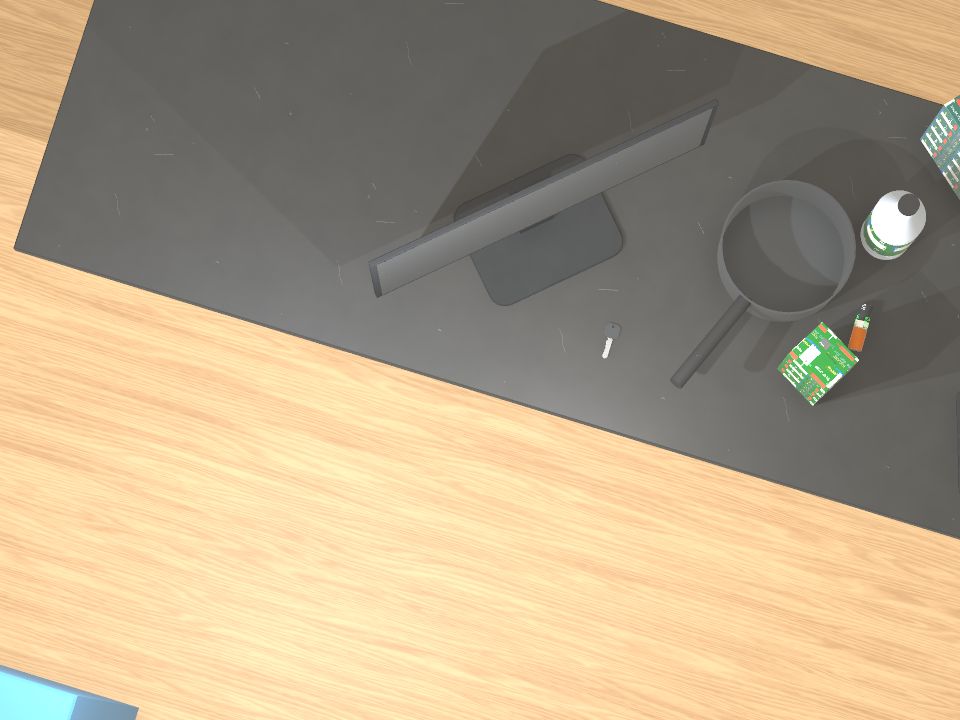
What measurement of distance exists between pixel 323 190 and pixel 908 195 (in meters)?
0.900

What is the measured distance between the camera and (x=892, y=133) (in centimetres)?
549.1

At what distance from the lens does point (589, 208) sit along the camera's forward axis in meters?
5.468

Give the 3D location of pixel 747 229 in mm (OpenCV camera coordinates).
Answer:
(403, -196, 5470)

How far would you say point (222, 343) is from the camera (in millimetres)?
6194

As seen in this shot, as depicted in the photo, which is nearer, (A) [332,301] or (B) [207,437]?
(A) [332,301]

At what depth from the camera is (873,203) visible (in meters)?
5.479

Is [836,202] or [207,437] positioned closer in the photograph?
[836,202]

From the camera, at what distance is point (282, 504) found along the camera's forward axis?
6.163 meters

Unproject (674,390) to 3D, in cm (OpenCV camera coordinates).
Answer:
(29.1, 4.6, 544.7)

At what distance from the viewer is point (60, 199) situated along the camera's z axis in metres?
5.479

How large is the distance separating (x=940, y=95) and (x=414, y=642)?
1301 mm

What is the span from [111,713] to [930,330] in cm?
141.3

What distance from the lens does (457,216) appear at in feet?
17.934

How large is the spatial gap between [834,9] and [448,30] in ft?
3.298

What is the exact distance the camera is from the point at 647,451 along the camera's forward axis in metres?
6.174
